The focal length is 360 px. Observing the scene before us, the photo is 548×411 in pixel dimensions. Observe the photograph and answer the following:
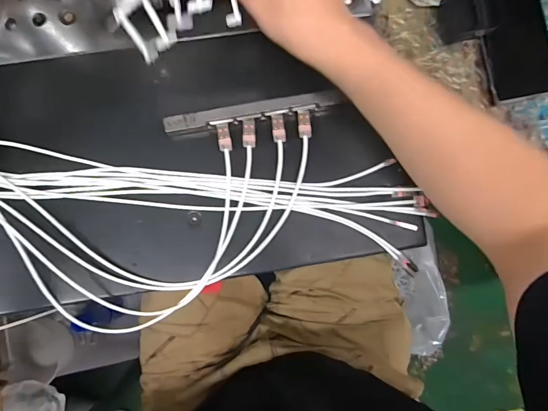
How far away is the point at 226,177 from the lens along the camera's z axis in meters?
0.372

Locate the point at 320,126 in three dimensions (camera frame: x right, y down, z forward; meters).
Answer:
(0.049, -0.083, 0.387)

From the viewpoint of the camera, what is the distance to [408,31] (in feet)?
1.317

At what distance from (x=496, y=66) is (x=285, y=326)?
43.4 cm

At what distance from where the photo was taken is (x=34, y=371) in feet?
3.475

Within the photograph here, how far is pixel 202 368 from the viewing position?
0.492 m

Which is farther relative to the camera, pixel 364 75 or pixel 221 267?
pixel 221 267

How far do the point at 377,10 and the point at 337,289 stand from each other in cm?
36.3

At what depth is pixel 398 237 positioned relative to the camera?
1.231ft

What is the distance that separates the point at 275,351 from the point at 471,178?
335 millimetres

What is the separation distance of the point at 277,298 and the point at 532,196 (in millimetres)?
407

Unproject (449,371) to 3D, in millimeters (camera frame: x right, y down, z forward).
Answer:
(614, 587, 1226)

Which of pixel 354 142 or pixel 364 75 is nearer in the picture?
pixel 364 75

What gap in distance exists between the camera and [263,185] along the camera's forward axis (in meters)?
0.373

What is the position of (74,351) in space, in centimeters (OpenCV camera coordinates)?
(-56.3, 41.3, 98.0)

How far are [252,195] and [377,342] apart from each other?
31.6 cm

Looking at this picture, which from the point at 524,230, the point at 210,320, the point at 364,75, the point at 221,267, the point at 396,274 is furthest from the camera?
the point at 396,274

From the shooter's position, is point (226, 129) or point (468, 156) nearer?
point (468, 156)

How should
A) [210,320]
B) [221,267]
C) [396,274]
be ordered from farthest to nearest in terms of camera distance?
[396,274] → [210,320] → [221,267]

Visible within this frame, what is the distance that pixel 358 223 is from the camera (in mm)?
382

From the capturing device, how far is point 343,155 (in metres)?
0.391

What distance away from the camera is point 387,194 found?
1.274 feet

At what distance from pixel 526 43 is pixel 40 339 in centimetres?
132.4
